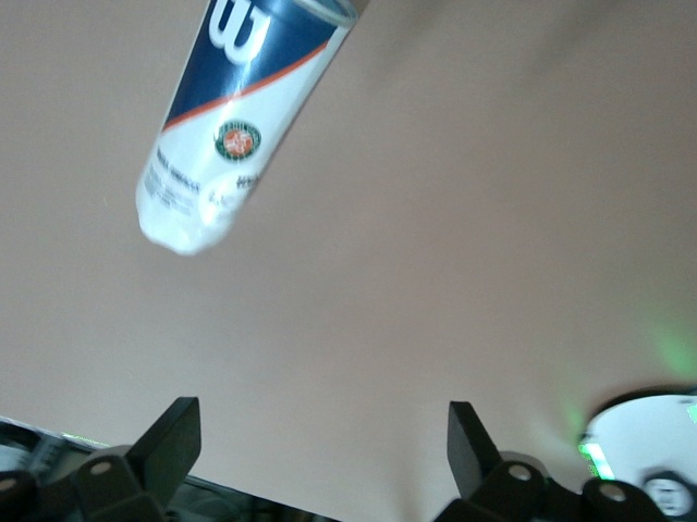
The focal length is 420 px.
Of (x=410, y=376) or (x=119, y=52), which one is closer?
(x=119, y=52)

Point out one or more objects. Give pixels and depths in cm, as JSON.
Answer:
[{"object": "can", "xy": [235, 121], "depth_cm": 25.0}]

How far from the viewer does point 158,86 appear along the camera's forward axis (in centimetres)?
31.0

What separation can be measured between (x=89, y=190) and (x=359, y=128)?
9.79 inches

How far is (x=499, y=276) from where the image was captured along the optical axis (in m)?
0.416

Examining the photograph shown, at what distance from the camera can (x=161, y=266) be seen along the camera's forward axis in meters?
0.433

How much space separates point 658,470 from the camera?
0.489 metres

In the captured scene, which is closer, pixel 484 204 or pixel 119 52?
pixel 119 52

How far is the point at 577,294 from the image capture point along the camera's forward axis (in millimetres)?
427

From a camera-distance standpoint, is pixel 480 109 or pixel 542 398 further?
pixel 542 398

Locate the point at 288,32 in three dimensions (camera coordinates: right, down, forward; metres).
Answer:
(-0.033, -0.121, 0.217)

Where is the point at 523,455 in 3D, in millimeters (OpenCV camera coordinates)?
(272, 301, 665)

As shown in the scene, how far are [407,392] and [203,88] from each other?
0.449 m

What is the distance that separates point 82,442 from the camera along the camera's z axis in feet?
2.337

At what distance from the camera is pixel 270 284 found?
0.440 metres

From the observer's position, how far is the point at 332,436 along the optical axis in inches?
25.77

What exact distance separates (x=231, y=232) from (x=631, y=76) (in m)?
0.340

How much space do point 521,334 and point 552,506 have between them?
0.398 m
